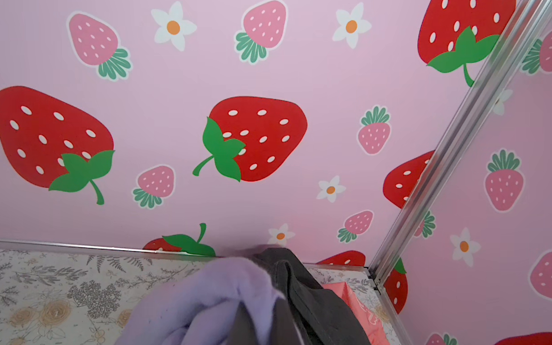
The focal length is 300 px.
Locate the metal corner post with one point.
Answer: x=493, y=83
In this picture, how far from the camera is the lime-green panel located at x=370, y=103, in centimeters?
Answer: I can't find the lime-green panel in this picture.
how far is it the surface at x=353, y=188 to the surface at x=150, y=163
[centimeters]
Answer: approximately 40.9cm
